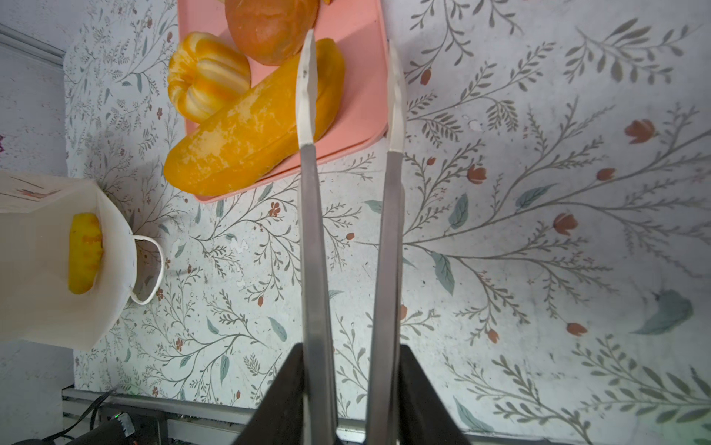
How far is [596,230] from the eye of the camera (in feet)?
0.464

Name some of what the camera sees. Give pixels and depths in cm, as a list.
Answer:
- long loaf [250,131]: 20.0 cm

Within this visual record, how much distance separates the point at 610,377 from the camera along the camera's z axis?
0.137 m

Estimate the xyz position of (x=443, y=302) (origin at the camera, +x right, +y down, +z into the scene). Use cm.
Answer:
(6.5, 5.8, 17.8)

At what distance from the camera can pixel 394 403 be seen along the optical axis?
0.242ft

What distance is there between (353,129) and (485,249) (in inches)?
5.34

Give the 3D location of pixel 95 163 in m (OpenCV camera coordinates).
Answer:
(-0.503, -0.097, 0.484)

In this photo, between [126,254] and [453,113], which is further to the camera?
[126,254]

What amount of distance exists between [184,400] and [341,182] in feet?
1.140

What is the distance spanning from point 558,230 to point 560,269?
0.87 inches

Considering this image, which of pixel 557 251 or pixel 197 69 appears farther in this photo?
pixel 197 69

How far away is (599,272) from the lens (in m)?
0.140

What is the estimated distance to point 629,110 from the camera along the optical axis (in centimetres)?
13.7

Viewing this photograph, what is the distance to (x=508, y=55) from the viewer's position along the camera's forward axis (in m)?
0.164

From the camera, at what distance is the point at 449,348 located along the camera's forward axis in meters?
0.175

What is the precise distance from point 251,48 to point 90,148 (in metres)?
0.508

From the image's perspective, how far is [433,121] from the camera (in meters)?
0.186

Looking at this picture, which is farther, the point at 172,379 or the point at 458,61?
the point at 172,379
